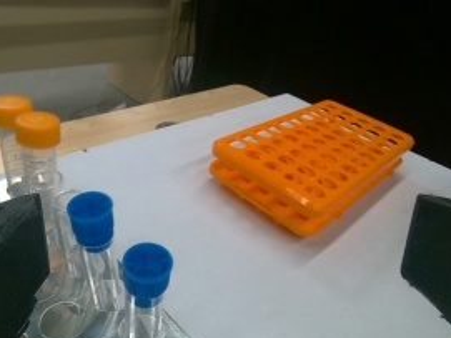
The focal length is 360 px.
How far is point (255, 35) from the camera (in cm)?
135.8
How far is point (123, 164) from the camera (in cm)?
38.4
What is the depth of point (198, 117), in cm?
54.9
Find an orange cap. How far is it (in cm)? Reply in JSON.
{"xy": [9, 105], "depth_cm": 18.0}
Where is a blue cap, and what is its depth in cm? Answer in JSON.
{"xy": [89, 207], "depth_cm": 13.1}
